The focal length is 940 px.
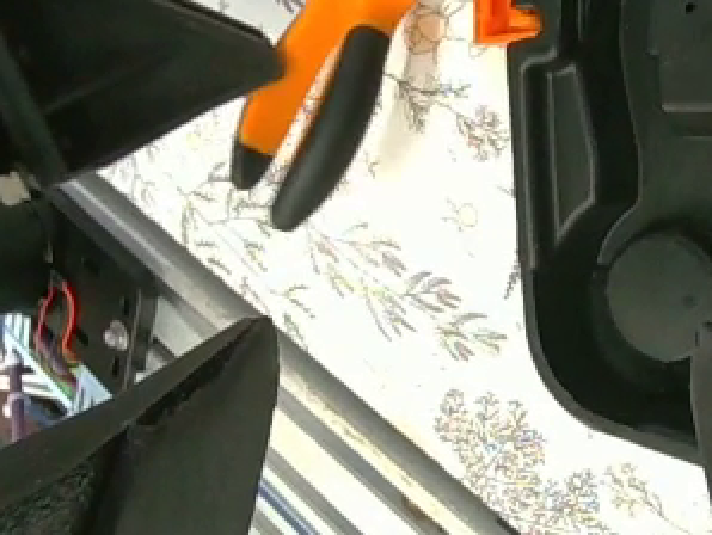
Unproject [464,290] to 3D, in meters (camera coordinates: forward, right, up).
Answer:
(0.319, 0.037, -0.008)

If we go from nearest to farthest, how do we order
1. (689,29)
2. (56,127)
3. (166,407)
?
(166,407)
(689,29)
(56,127)

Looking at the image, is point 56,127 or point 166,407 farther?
point 56,127

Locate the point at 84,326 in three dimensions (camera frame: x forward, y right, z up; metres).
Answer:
(0.493, -0.134, -0.029)

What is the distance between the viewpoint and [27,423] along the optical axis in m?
0.581

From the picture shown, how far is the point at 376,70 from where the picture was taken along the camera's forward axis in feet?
0.965

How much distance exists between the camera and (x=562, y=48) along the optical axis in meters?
0.239

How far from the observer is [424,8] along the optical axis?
31.5 cm

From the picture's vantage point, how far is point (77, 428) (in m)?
0.103

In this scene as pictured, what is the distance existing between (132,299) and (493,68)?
232mm

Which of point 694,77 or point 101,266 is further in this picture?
point 101,266

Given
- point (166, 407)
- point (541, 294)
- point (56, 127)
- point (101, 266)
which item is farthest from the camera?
point (101, 266)

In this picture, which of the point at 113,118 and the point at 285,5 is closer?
the point at 113,118

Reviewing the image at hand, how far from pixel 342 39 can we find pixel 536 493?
0.161 meters

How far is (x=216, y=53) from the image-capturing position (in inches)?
11.69

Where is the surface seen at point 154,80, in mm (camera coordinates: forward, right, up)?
(292, -60, 57)

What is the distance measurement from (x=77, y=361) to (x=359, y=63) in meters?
0.286

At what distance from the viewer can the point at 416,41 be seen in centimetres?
31.9

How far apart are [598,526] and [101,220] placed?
11.71 inches

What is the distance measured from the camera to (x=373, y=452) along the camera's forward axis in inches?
14.35

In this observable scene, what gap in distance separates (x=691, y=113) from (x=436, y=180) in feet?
0.365

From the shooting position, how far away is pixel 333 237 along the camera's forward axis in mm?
364

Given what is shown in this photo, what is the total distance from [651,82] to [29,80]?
0.564 feet
